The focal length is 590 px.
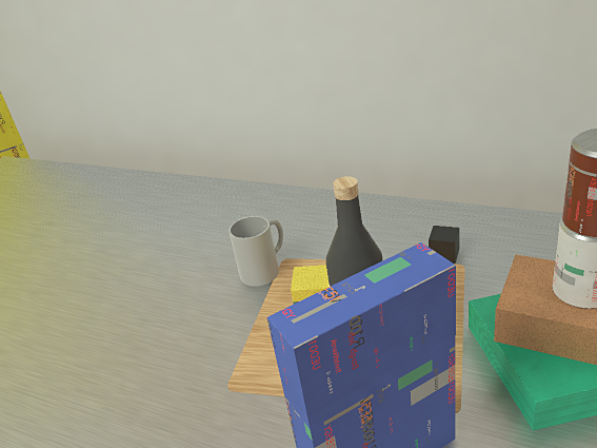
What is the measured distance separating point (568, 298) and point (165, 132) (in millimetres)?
1141

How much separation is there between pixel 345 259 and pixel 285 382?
204 millimetres

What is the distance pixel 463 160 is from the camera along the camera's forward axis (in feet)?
4.123

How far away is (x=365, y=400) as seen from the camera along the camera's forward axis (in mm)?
617

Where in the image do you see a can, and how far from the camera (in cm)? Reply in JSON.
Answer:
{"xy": [586, 269], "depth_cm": 71.3}

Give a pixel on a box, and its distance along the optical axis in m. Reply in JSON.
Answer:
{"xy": [584, 331], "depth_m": 0.727}

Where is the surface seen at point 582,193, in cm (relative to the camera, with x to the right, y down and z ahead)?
(32.0, -3.4, 66.6)

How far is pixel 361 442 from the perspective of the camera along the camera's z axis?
645mm

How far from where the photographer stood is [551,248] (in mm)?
1045

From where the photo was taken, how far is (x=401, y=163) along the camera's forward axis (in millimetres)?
1326

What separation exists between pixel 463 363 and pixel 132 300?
0.602 meters

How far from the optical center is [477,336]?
87.6 cm

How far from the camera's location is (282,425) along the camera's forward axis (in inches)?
31.61

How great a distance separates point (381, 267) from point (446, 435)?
0.269m

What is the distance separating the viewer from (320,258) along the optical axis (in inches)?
43.97

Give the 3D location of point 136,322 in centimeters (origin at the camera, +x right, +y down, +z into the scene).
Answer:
(-28.7, 17.4, 103.6)
